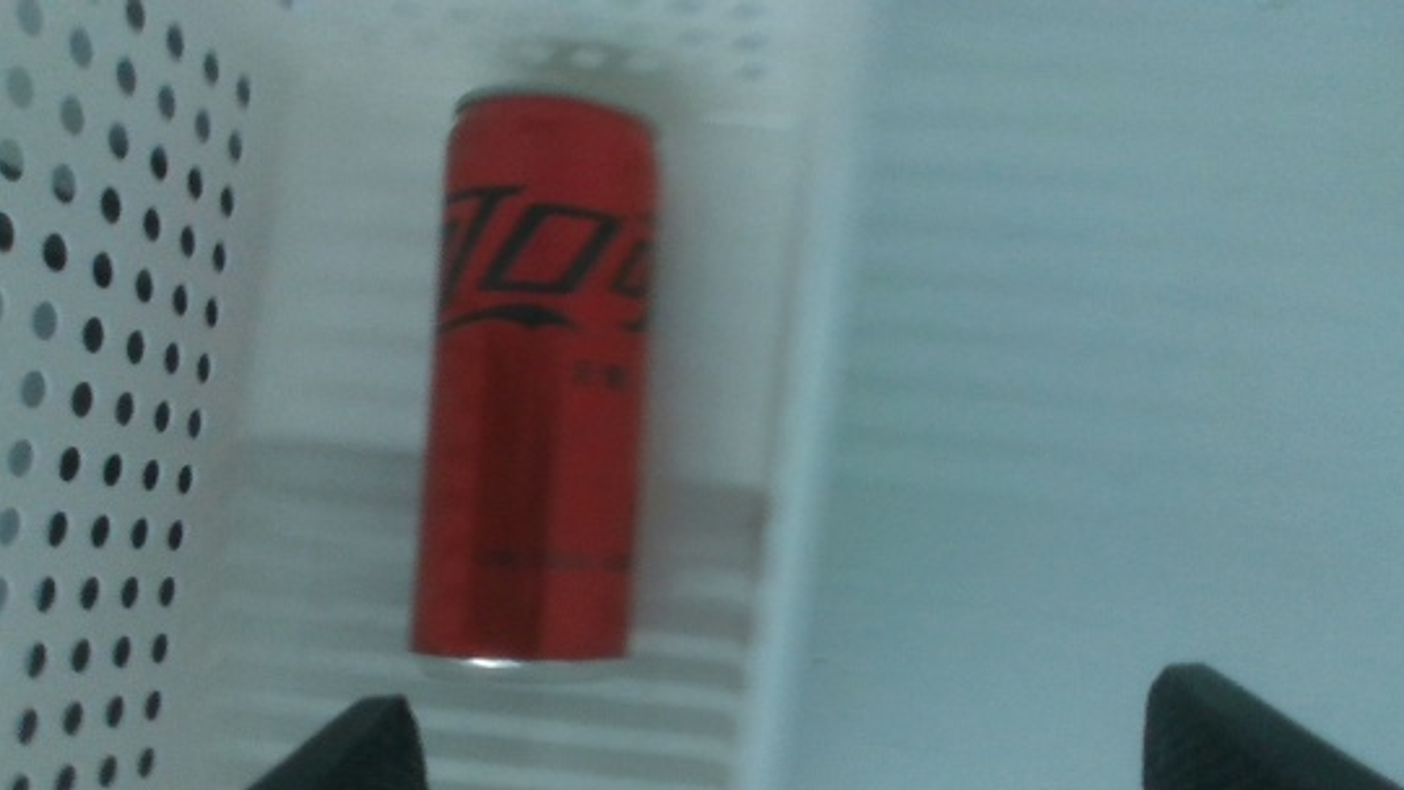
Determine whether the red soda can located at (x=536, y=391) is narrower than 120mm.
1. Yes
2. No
1.
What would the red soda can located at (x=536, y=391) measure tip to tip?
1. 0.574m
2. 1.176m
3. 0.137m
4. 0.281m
3.
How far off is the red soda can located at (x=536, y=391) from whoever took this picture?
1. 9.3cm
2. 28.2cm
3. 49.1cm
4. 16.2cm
2.
